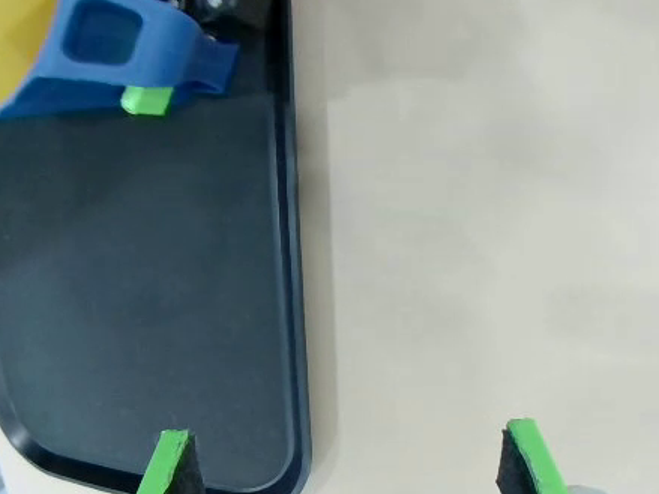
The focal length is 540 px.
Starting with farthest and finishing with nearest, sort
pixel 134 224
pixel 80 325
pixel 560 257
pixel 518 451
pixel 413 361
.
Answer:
1. pixel 80 325
2. pixel 134 224
3. pixel 413 361
4. pixel 560 257
5. pixel 518 451

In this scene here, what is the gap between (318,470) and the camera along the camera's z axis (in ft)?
0.99

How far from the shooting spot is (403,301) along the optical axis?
272 millimetres

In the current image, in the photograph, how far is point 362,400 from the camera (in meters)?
0.29

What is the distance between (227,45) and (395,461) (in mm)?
231

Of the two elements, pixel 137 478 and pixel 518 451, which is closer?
pixel 518 451

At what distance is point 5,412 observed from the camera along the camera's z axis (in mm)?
361

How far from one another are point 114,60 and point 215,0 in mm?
44

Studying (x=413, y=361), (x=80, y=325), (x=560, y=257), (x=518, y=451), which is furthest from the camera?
(x=80, y=325)

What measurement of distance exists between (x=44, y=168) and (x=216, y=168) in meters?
0.13

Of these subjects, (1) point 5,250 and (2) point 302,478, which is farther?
(1) point 5,250

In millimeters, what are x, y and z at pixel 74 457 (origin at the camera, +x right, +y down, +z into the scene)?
(-192, 152, 352)

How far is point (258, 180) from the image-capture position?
11.01 inches

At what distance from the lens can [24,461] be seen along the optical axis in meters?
0.38

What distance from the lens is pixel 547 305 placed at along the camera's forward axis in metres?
0.25

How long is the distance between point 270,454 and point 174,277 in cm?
11.8

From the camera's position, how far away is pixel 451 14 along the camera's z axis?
244 millimetres

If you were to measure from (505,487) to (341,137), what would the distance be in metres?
0.19

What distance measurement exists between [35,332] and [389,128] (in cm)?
27.6

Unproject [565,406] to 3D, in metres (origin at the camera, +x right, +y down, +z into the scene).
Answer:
(0.123, 0.082, 0.257)

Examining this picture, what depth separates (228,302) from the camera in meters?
0.29

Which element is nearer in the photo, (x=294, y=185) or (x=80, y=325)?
(x=294, y=185)

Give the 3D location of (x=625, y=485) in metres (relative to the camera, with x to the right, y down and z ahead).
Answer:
(0.167, 0.132, 0.253)
